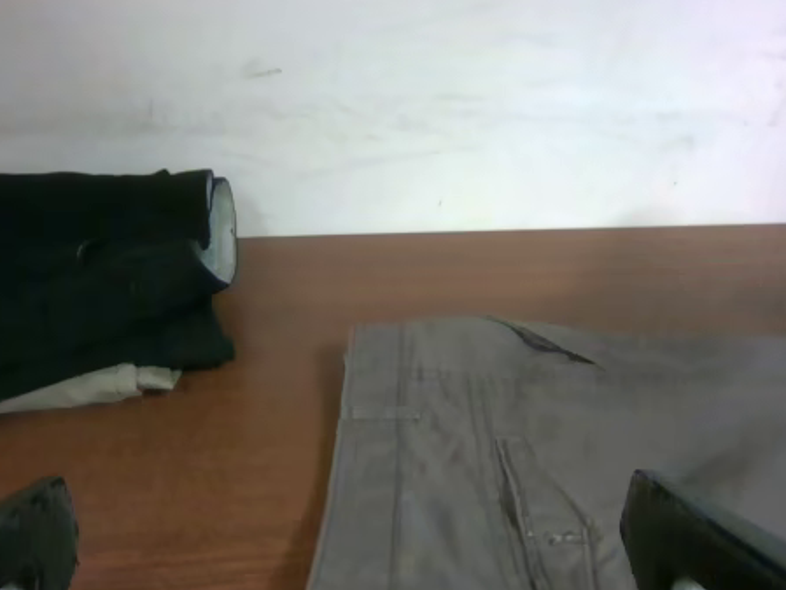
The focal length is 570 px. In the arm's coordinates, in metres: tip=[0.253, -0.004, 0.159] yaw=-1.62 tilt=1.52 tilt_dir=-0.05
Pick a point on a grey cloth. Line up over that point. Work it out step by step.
Grey cloth: at (505, 415)
Going straight down, the gripper lands: below the image
Gap right in the image ≈ 0.098 m
Gap up in the image ≈ 0.220 m
Image right, in the arm's axes = (cos(yaw), sin(yaw)) = (cos(-1.62), sin(-1.62)) = (-0.049, -0.999)
Image up, in the arm's axes = (-sin(yaw), cos(yaw)) = (0.999, -0.049)
Move = gap right * image right + gap up * image up = 0.098 * (-0.049, -0.999) + 0.220 * (0.999, -0.049) = (0.215, -0.109) m
Goal = tip + move = (0.253, -0.004) + (0.215, -0.109) = (0.468, -0.113) m
Length of the move = sqrt(0.215^2 + (-0.109)^2) = 0.241 m
Lined up before moving (within 0.02 m)? 0.241 >= 0.02, so no
